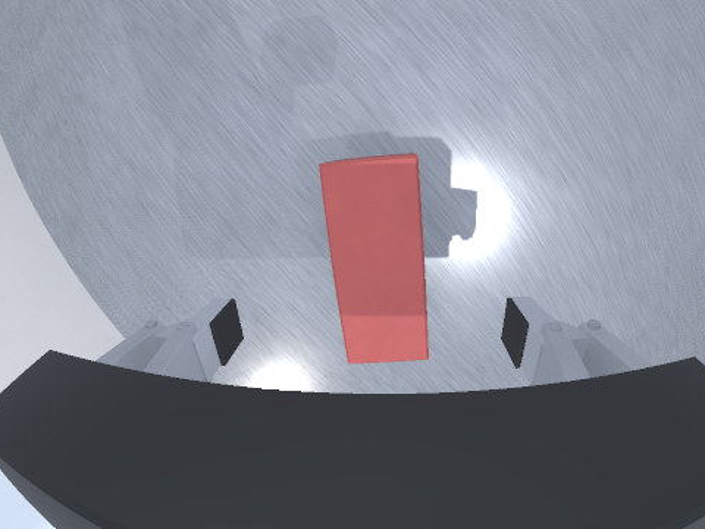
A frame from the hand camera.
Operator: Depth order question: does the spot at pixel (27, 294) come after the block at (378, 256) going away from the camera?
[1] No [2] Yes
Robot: 2
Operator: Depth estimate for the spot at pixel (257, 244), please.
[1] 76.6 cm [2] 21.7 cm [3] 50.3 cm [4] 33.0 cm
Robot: 2
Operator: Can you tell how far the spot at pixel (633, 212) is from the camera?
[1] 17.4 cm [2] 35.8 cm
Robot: 1
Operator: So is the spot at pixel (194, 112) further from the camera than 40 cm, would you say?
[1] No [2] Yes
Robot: 1
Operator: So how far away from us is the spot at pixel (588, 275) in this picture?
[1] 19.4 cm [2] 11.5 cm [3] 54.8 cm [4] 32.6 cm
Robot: 1
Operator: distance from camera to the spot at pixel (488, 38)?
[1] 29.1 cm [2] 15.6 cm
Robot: 2
